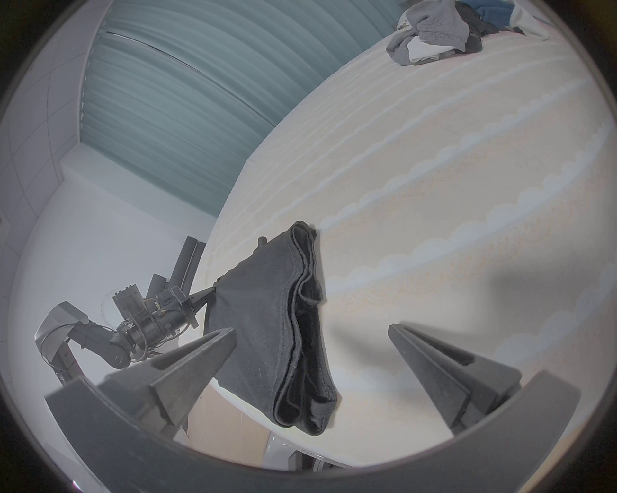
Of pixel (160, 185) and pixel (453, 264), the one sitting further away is pixel (160, 185).
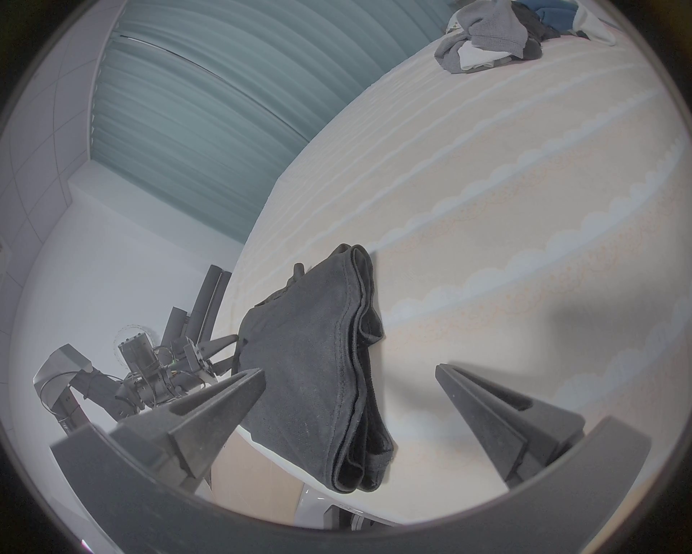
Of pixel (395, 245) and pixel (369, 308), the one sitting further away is pixel (395, 245).
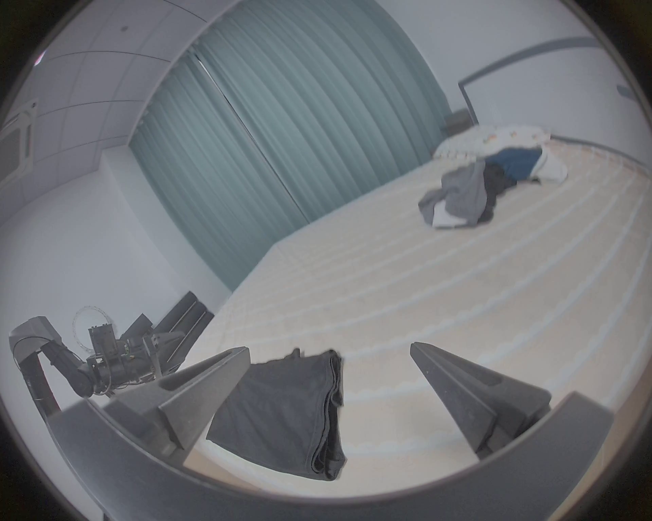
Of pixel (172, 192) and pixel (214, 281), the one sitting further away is pixel (214, 281).
